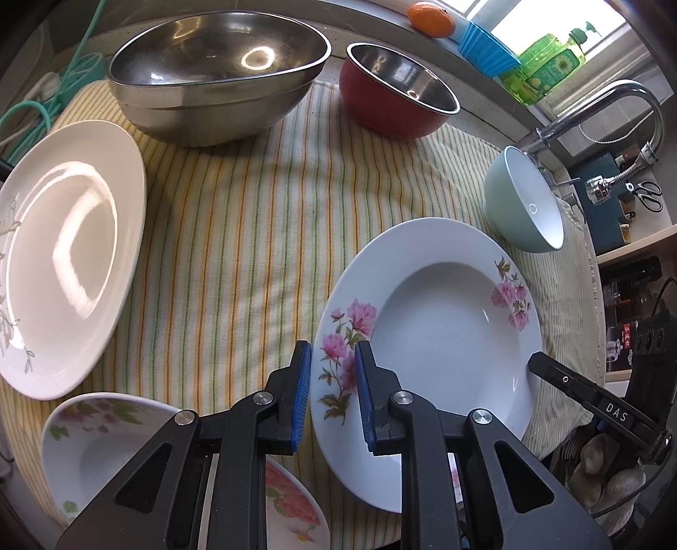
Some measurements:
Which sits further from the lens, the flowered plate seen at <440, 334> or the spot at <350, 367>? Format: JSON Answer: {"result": "flowered plate seen at <440, 334>"}
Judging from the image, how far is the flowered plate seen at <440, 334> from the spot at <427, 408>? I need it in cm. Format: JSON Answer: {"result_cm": 10.2}
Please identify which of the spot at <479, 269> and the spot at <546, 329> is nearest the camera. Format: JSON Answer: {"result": "spot at <479, 269>"}
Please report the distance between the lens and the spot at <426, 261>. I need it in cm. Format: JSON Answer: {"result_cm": 15.3}
